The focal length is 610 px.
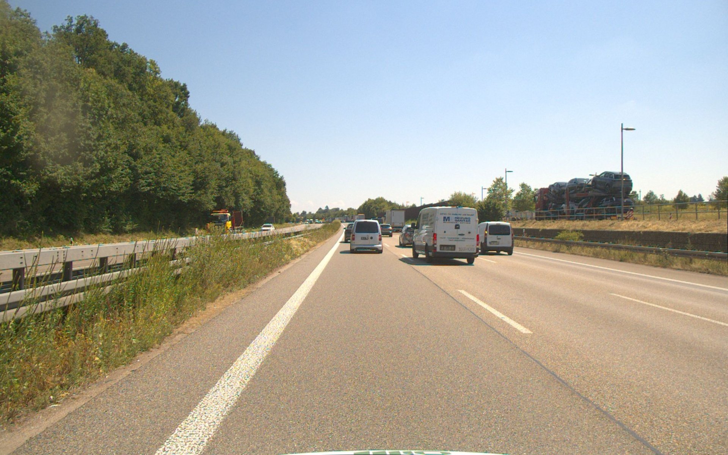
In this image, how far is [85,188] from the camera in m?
53.6

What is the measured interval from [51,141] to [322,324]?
4631 cm

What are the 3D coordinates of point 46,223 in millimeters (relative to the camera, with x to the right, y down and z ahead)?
(-28298, -41, 53525)

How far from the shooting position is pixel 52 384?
19.0ft

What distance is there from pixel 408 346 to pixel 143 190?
68.0 metres

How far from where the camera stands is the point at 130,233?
70905mm

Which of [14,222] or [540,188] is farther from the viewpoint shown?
[540,188]

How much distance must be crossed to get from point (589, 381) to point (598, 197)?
165 feet

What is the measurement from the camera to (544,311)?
11.5 m

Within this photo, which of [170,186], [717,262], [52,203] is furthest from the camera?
[170,186]

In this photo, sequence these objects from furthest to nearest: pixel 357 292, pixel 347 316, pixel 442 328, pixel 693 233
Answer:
pixel 693 233 → pixel 357 292 → pixel 347 316 → pixel 442 328

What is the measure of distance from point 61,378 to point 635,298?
12118mm

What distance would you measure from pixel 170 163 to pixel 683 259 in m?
65.2

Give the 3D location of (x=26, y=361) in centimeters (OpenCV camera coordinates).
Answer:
(-310, 118, 552)

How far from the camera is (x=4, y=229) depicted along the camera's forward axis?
151ft

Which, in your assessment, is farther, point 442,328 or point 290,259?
point 290,259

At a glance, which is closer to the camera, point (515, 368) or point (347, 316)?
point (515, 368)

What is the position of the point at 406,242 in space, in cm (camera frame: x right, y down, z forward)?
(252, 120, 4238)

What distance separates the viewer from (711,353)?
780 cm

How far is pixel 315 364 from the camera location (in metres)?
6.82

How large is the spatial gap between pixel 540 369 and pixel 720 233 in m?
25.2

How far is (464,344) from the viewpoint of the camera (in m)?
8.20

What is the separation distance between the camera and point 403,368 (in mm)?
6685
